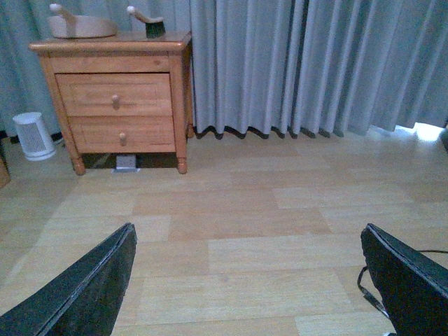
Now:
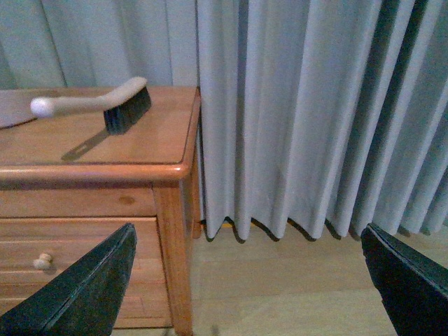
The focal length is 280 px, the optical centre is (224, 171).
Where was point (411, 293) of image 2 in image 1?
on the gripper
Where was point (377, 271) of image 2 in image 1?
on the gripper
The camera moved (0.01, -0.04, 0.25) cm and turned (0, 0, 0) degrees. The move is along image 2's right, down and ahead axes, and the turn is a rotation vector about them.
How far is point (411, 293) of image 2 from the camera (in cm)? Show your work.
Same point in image 1: it moves with the camera, so can't triangulate
Depth ≈ 7.7 cm
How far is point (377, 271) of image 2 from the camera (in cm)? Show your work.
Same point in image 1: it moves with the camera, so can't triangulate
Depth ≈ 9.1 cm
